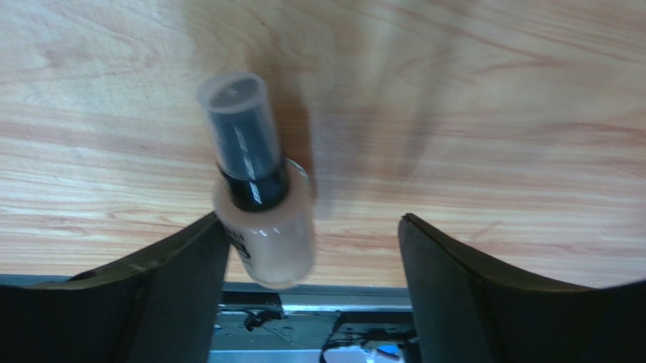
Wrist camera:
* **the surface at x=454, y=168 camera distance (millimeters):** 147
* **camera-nearest of the surface at x=144, y=275 and the surface at x=48, y=174:** surface at x=144, y=275
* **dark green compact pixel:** Not in the image
* **pixel of the dark cap:** x=247, y=144
